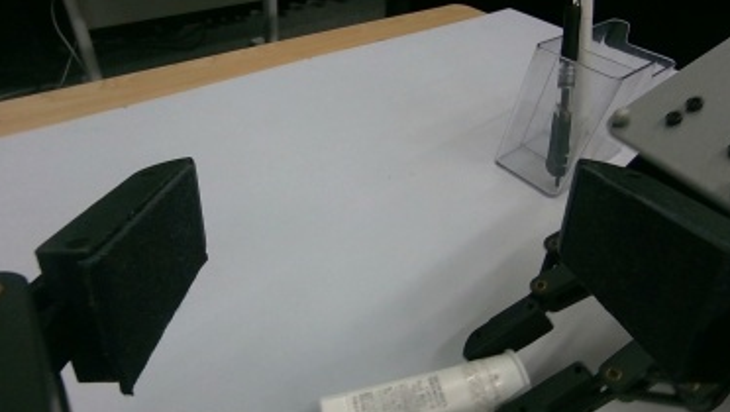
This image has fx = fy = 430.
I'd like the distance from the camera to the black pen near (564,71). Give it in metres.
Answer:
Its depth is about 0.288 metres.
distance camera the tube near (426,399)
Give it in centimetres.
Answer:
Approximately 18.7 centimetres.
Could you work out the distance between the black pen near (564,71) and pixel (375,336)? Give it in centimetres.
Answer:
My estimate is 21.3 centimetres.
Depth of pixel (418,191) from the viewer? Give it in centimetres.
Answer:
About 33.0 centimetres.
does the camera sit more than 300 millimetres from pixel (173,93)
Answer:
yes
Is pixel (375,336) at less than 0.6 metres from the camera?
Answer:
yes
